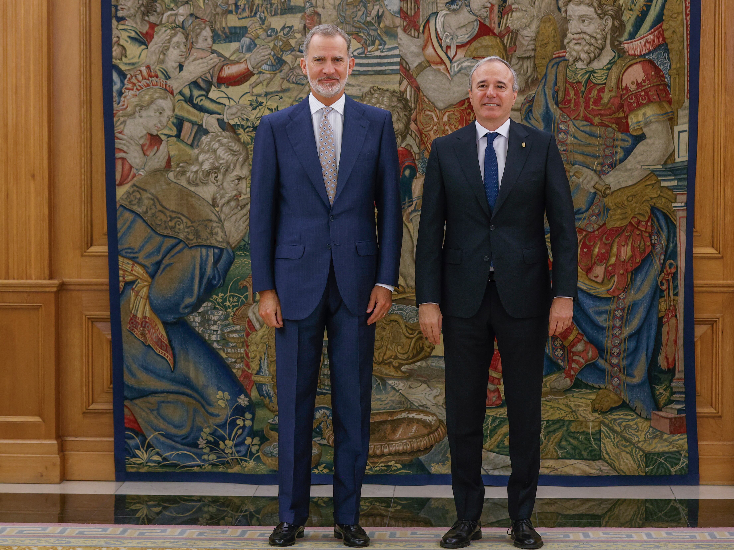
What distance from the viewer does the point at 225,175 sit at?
3.65 meters

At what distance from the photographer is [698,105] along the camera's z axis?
3521mm

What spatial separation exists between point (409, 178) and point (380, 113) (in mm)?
745

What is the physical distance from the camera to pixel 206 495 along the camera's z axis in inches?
140

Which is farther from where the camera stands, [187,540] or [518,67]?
[518,67]

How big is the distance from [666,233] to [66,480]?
10.2 feet

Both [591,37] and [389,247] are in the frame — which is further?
[591,37]

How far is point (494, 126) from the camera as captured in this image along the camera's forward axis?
9.29 ft

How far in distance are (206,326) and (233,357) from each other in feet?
0.65

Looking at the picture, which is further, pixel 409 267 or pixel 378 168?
pixel 409 267

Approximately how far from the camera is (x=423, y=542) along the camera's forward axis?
2.93 m

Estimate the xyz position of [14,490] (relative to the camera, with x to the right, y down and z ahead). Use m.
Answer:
(-1.65, 1.01, 3.59)

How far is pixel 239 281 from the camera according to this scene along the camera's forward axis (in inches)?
145

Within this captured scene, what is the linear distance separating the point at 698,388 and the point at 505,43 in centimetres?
187

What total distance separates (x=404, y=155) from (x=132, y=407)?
1.79 m

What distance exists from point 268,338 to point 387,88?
1.31m

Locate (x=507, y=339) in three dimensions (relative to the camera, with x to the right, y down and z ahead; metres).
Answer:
(0.51, 0.24, 2.79)

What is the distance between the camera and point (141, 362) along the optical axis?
372cm

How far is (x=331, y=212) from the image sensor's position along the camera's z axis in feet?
9.28

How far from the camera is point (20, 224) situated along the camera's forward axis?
3689 millimetres

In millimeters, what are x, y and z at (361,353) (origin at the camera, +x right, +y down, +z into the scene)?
(-19, 293, 2862)
